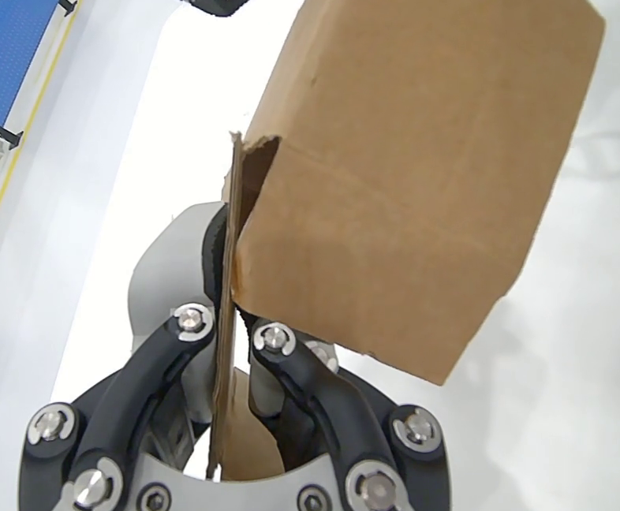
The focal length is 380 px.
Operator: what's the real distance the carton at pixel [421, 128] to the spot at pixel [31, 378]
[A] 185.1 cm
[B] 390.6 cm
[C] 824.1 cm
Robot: A
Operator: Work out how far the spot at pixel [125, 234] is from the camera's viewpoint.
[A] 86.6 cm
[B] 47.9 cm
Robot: B
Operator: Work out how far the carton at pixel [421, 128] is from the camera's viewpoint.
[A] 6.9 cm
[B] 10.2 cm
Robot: B
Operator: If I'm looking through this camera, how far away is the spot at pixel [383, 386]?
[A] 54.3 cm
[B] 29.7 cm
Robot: B
